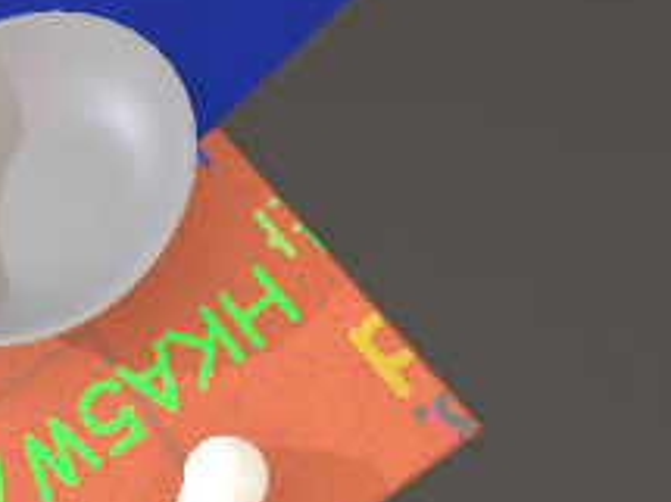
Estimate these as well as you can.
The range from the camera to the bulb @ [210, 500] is 20 cm.
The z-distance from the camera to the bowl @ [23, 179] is 27 cm.
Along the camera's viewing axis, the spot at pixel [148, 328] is 25 cm out.
